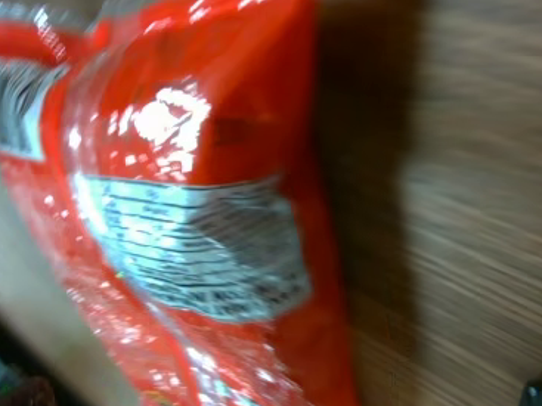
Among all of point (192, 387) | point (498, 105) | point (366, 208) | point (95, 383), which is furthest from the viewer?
point (95, 383)

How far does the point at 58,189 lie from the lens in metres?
0.11

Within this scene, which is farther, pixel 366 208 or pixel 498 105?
pixel 366 208

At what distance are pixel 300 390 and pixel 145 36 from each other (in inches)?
3.11

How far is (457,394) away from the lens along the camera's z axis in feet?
0.35

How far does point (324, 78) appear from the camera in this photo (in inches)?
3.67

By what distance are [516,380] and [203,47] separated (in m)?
0.09

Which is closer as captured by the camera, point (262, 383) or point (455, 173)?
point (455, 173)

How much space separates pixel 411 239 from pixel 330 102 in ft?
0.10

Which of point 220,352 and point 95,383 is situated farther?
point 95,383

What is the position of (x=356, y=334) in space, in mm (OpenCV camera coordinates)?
(22, 34, 121)

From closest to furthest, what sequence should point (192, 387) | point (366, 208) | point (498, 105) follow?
point (498, 105)
point (366, 208)
point (192, 387)

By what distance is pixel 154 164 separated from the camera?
8.1 cm

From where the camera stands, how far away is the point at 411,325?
0.352ft

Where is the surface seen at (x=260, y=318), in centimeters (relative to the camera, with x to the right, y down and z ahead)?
(-0.2, 2.3, 9.3)

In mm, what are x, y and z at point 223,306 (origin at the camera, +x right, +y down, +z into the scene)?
(-9, 20, 92)

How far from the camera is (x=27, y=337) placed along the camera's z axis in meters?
0.42

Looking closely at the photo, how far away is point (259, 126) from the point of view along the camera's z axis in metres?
0.08

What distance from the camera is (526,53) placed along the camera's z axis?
6.8 cm

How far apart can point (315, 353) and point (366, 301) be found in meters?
0.02

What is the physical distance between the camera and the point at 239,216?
0.270ft

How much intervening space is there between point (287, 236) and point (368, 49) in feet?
0.12
